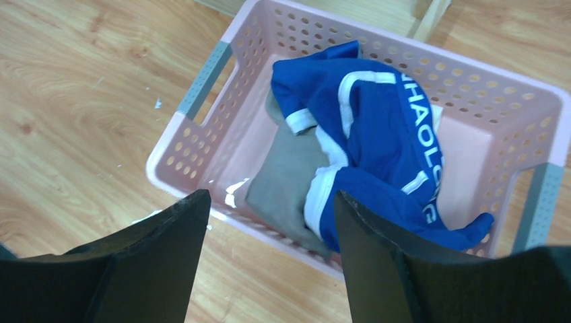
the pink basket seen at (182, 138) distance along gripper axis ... 4.0 inches
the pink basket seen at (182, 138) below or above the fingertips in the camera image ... above
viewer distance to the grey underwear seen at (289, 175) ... 10.3 inches
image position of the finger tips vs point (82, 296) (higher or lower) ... higher
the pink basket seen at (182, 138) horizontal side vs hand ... left
